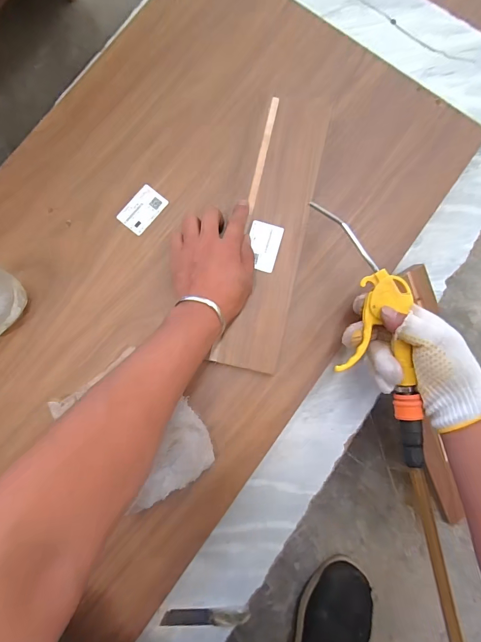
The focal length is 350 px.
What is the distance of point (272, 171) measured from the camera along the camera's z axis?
0.449 metres

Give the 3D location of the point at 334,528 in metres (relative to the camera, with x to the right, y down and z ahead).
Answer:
(0.147, 0.325, 0.548)

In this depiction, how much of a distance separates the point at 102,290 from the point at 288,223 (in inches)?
9.97

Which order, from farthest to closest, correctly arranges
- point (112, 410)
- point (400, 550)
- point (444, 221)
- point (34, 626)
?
point (400, 550) → point (444, 221) → point (112, 410) → point (34, 626)

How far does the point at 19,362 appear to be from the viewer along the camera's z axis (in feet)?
1.416

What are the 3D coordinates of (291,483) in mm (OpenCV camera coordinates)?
(64, 205, 440)

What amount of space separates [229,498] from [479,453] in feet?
0.891

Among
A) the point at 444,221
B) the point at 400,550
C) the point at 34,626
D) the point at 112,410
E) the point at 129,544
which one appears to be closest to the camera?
the point at 34,626

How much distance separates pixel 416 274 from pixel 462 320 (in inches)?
8.77

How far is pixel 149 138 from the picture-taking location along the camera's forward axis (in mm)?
474

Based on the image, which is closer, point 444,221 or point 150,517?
point 150,517

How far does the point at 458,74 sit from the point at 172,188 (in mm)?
447

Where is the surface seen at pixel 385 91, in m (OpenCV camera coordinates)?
(0.201, -0.318, 0.483)

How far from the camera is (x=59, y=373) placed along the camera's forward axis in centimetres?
43.4

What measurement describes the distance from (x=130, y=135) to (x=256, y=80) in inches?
7.41

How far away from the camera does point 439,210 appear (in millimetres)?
483

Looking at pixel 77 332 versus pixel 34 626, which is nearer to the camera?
pixel 34 626

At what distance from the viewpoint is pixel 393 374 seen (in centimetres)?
36.9

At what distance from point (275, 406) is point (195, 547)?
0.636 feet

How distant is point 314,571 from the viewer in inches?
21.09

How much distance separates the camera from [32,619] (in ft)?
0.597

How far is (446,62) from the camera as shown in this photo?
50.7cm
